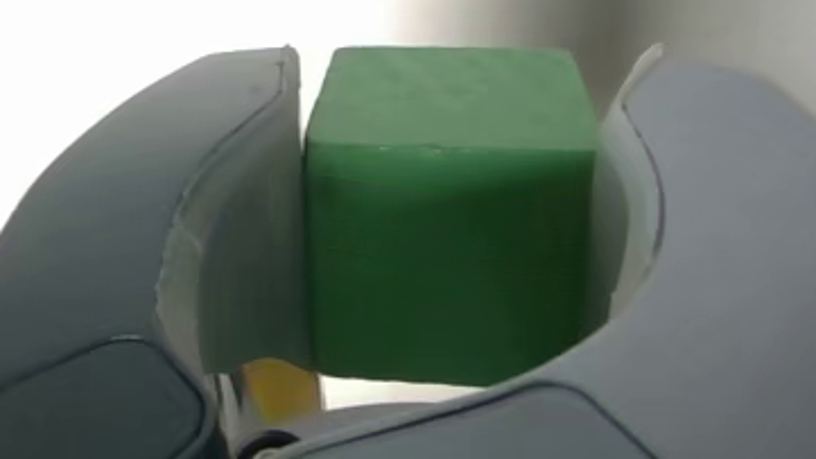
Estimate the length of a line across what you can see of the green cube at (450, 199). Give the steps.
True size ≈ 5.1 cm
Endpoints: (450, 48), (450, 383)
Size in pixels = 383 - 48 = 335 px
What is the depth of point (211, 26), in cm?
29.5
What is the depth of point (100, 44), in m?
0.306
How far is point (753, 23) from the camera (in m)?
0.262
